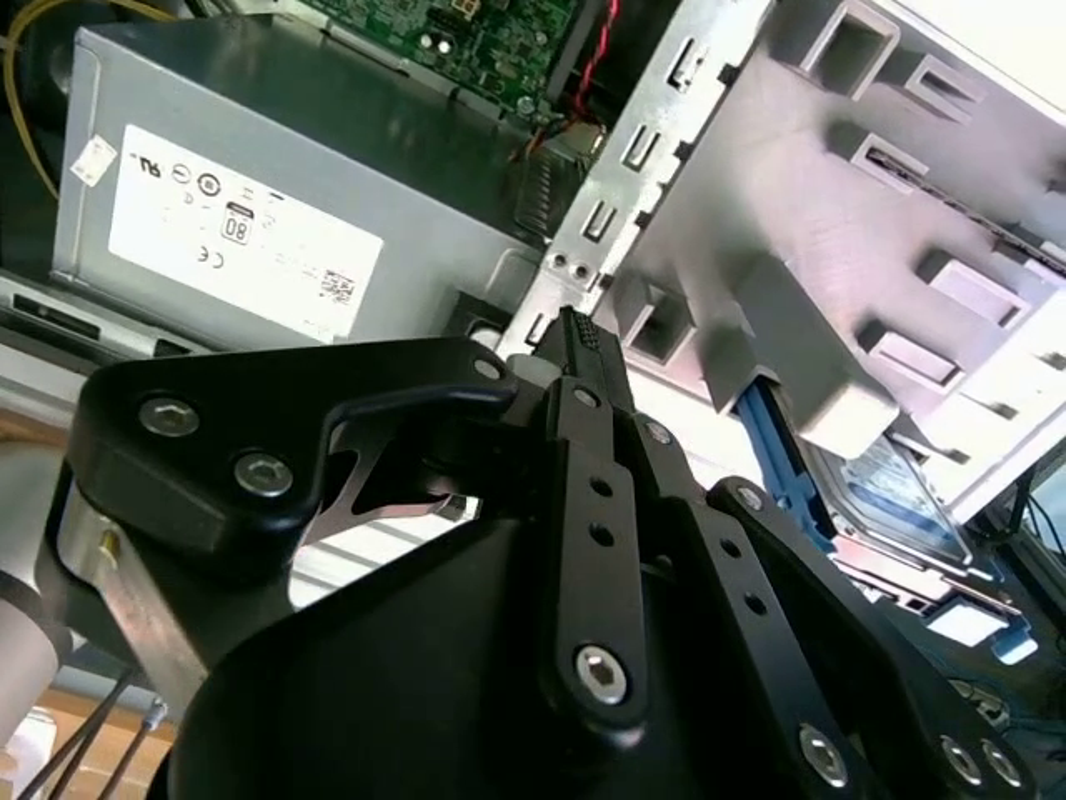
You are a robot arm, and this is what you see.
Q1. Any idea how far the white sticker at (197, 224) is from the exposed circuit board at (490, 45)?
A1. ~16.5 cm

Q2. What is the maximum extent of the white sticker at (197, 224)?
A2. ~7.8 cm

Q3. which one is more distant the exposed circuit board or the white sticker at (197, 224)
A3. The exposed circuit board

